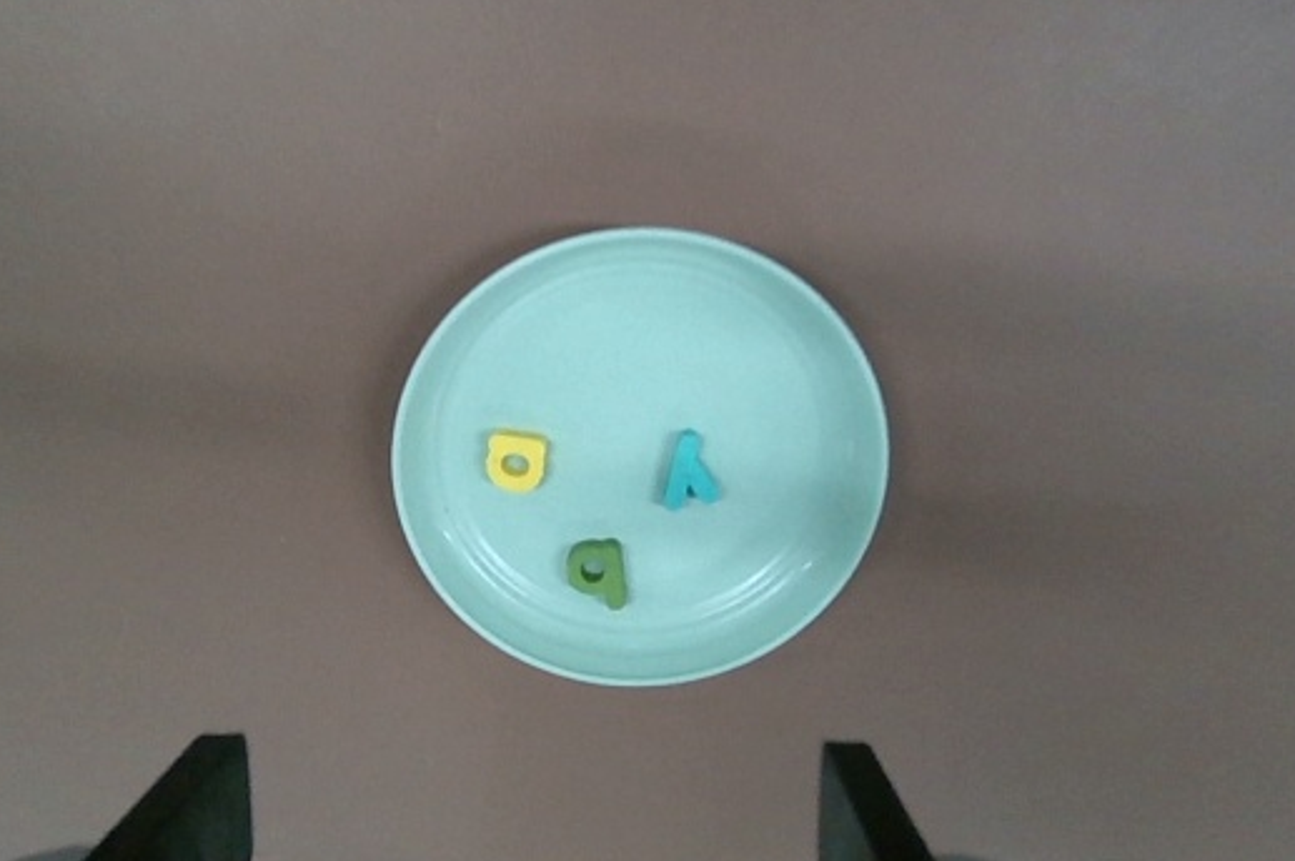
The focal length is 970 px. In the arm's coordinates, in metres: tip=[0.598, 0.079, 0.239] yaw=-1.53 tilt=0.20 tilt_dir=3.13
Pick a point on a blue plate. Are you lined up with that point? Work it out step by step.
Blue plate: pixel (609, 344)
Spot straight below the gripper: (581, 369)
Error right in the picture ≈ 0.011 m
Error up in the picture ≈ 0.011 m
Picture right, in the arm's axes = (cos(yaw), sin(yaw)) = (cos(-1.53), sin(-1.53)) = (0.041, -0.999)
Picture up, in the arm's axes = (-sin(yaw), cos(yaw)) = (0.999, 0.041)
Move = error right · picture right + error up · picture up = 0.011 · (0.041, -0.999) + 0.011 · (0.999, 0.041) = (0.011, -0.011) m
Goal = tip + move = (0.598, 0.079) + (0.011, -0.011) = (0.609, 0.068) m
Distance to move = √(0.011² + (-0.011)²) = 0.016 m
Lined up (within 0.02 m)? 0.016 < 0.02, so yes
